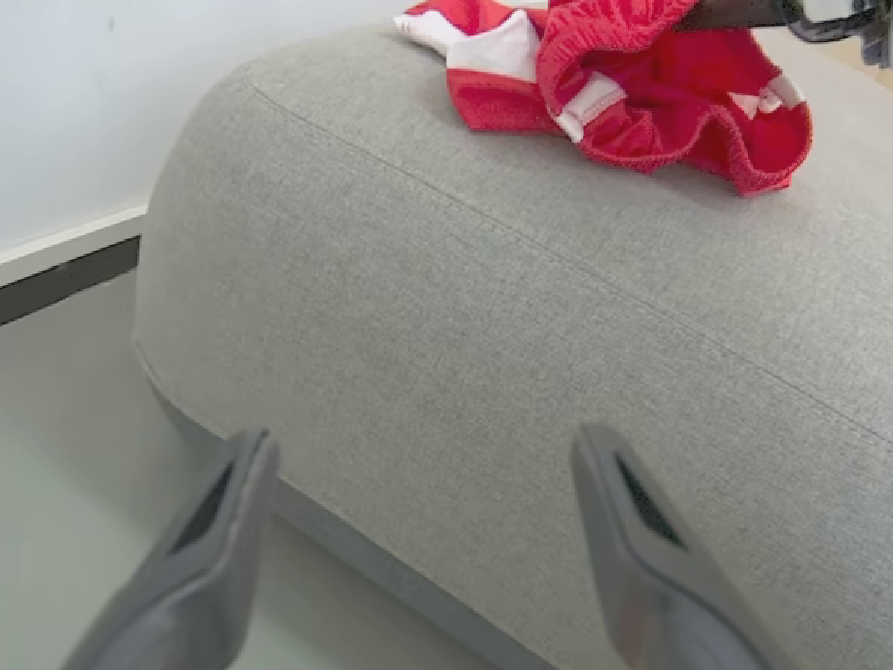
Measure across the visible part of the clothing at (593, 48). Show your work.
Physical size ≈ 23.9 cm
Edge pixels: (417, 4), (803, 101)
Size in pixels = √((803 - 417)² + (101 - 4)²) = 398 px
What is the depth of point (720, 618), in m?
0.074
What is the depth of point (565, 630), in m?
0.428
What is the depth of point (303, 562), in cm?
57.7
